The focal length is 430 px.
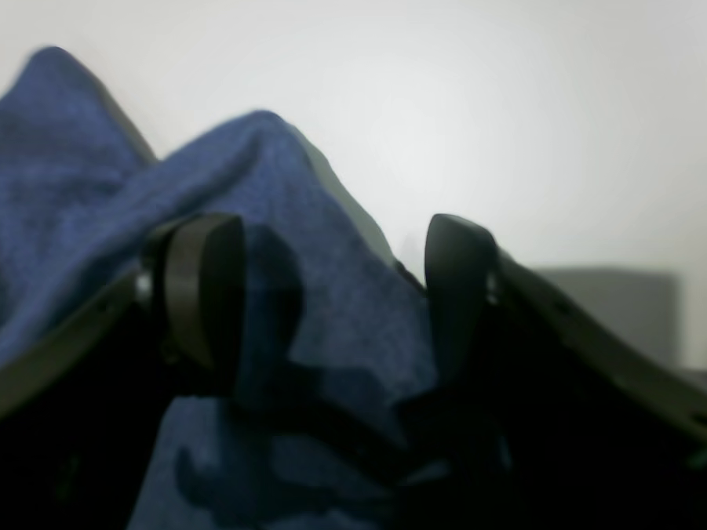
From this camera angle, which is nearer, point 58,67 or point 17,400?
point 17,400

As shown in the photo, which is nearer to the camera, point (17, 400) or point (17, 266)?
point (17, 400)

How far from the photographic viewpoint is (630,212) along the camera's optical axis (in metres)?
0.121

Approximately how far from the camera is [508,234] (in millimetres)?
130

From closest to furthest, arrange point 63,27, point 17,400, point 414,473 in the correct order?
point 17,400 → point 414,473 → point 63,27

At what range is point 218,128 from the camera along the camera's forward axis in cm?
13.3

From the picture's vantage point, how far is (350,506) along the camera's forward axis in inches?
4.95

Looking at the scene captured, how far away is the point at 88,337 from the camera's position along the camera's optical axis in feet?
0.220

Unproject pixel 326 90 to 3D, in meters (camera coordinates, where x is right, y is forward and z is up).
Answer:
(-0.009, 0.143, 0.058)

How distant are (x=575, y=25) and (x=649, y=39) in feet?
0.066

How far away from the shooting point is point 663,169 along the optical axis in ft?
0.390

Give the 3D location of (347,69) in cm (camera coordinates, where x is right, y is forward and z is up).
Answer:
(-0.2, 14.1, 6.4)

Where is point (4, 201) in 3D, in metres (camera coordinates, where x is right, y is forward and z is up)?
(-0.122, 0.151, 0.022)

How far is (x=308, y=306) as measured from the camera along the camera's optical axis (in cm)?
12.5

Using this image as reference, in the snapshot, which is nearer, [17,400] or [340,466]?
[17,400]

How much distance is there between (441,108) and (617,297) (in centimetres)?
7.7

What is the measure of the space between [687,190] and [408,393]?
96mm

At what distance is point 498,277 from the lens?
81mm

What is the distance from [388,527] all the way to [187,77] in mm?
163

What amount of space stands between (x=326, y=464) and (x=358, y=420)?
0.018 metres

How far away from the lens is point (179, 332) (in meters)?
0.080

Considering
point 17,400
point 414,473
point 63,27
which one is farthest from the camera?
point 63,27

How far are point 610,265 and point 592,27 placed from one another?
6.9cm
